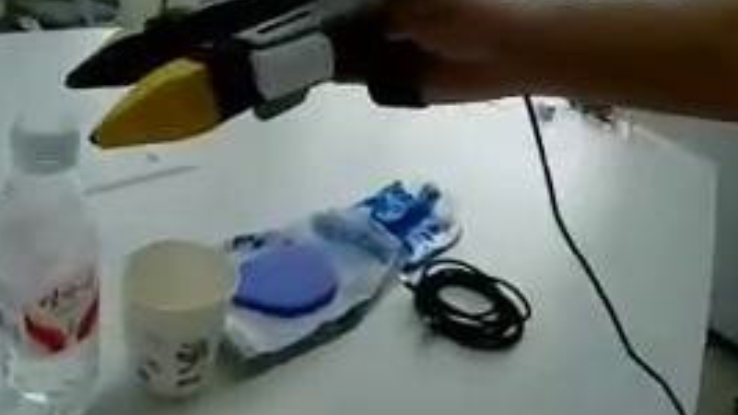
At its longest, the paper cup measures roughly 10 cm.
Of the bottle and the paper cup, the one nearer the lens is the bottle.
